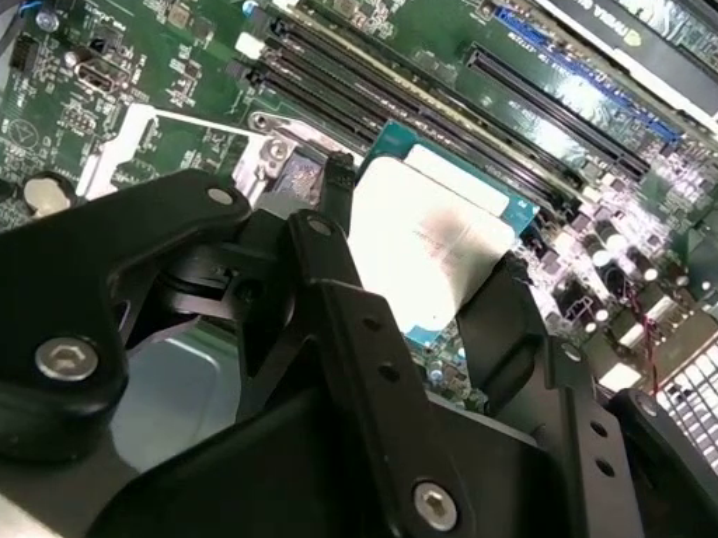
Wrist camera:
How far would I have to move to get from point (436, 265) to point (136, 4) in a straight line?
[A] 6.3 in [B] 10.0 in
[A] 6.3 in
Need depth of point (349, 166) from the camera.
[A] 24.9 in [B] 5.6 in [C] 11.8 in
[B] 5.6 in
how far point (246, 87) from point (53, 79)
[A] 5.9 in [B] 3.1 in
[B] 3.1 in
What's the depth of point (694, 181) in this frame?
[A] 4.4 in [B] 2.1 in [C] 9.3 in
[C] 9.3 in
